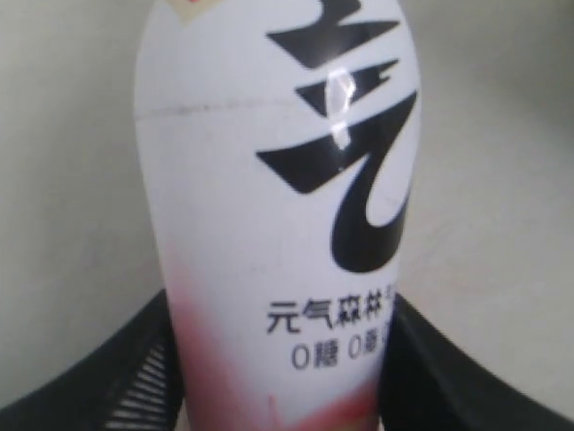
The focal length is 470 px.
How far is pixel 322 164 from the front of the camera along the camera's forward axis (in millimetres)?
81

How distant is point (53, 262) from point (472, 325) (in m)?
0.132

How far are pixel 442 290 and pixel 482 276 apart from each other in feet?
0.041

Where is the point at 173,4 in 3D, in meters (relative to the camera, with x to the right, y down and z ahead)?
(-0.020, -0.038, 0.085)

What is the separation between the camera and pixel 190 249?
87 mm

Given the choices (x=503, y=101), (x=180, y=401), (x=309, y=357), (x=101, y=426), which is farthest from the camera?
(x=503, y=101)

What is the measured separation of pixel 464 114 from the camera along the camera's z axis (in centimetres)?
14.4

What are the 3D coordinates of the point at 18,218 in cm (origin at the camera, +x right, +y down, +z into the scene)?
(-8.5, 0.1, 15.2)

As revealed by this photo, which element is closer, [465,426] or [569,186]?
[465,426]

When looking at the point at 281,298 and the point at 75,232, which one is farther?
the point at 75,232

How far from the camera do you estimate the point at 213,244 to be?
84 millimetres

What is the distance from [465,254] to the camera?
0.147m

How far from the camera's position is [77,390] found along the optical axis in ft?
0.239

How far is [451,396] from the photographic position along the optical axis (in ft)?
0.246

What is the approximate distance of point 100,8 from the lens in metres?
0.145

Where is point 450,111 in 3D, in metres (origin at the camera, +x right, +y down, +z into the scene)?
(0.049, -0.031, 0.144)

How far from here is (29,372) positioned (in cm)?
15.6

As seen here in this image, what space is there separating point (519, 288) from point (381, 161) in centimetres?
8.7

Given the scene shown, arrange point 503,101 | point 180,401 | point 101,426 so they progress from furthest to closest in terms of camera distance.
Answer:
1. point 503,101
2. point 180,401
3. point 101,426

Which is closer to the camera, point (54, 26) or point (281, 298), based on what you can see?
point (281, 298)

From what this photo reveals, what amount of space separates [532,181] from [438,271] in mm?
39

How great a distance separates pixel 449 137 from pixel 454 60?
23 millimetres

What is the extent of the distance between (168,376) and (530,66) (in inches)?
5.13
